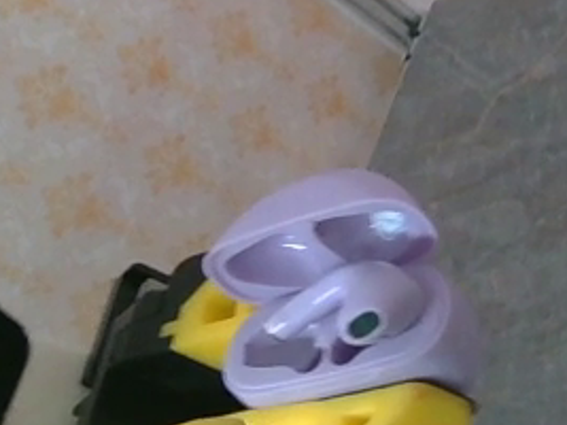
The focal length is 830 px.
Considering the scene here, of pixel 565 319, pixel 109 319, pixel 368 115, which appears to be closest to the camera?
pixel 109 319

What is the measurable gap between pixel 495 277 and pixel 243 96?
1.129 feet

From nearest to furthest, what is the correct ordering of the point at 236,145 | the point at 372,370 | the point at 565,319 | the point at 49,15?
the point at 372,370
the point at 565,319
the point at 49,15
the point at 236,145

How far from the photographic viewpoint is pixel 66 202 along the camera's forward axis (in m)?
0.756

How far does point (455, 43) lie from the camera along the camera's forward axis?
788mm

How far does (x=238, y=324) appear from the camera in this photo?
0.179 m

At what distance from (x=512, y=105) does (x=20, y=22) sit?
16.63 inches

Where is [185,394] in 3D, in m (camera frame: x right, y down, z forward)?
(-0.022, 0.041, 0.201)

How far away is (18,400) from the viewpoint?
7.51 inches

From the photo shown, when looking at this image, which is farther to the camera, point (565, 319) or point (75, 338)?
point (75, 338)

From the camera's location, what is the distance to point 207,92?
0.818 m

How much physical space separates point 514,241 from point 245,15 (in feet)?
1.246

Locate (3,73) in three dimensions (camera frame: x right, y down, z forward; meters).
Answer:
(-0.231, -0.117, 0.726)

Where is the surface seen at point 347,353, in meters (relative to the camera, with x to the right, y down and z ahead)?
(0.012, 0.025, 0.153)

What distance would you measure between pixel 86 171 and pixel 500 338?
1.291ft

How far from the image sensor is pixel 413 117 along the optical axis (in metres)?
0.791

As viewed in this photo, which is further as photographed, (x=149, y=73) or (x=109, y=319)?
(x=149, y=73)

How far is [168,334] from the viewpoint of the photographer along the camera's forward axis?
190mm

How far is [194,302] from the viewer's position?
191mm

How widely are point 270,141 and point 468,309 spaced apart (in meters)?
0.708

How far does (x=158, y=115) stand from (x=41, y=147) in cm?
10.8

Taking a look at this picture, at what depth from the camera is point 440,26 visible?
0.825m

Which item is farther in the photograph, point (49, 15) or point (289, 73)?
point (289, 73)
